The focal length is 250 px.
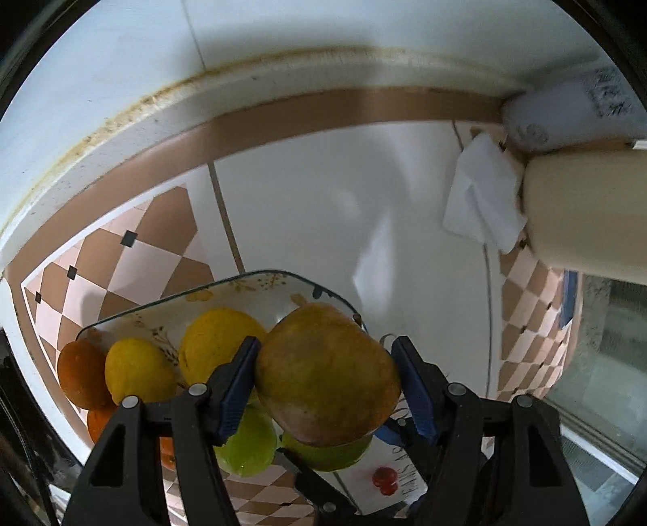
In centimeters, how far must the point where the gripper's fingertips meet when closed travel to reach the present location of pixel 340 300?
3.5

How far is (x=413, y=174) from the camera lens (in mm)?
189

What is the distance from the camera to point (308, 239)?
17.9 cm

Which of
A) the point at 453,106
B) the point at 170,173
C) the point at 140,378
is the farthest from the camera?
the point at 453,106

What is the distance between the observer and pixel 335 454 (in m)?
0.131

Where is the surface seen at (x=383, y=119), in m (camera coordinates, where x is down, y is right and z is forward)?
(-0.130, 0.050, 0.176)

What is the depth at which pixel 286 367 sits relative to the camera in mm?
86

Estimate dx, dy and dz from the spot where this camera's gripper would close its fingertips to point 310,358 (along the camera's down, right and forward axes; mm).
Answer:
(-5, -5, -45)

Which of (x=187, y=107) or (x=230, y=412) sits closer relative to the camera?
(x=230, y=412)

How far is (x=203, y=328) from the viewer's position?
125 millimetres

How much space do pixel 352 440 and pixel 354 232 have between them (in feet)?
0.468

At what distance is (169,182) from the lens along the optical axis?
0.492ft

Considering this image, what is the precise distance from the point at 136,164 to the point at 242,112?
0.309 feet

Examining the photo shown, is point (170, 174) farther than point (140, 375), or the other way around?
point (170, 174)

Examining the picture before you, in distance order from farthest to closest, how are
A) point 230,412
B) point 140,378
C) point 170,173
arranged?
point 170,173 > point 140,378 > point 230,412

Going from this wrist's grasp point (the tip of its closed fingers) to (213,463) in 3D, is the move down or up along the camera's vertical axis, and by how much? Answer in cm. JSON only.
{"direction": "down", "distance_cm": 1.7}

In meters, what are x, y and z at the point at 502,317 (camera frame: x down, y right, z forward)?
(0.052, 0.214, 0.240)

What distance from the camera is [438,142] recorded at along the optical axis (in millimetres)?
189

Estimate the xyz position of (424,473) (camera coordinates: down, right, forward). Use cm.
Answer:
(14.0, 7.0, 12.2)

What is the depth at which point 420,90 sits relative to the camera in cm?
17.7

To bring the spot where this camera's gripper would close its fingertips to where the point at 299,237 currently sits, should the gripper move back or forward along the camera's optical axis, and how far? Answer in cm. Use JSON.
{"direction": "forward", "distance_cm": 4.7}

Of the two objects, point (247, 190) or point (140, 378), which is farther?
point (247, 190)

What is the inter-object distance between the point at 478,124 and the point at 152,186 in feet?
1.046

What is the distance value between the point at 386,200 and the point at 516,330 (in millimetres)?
254

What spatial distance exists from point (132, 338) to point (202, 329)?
6.7 cm

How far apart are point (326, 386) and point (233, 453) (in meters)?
0.117

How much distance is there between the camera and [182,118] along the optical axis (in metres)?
0.128
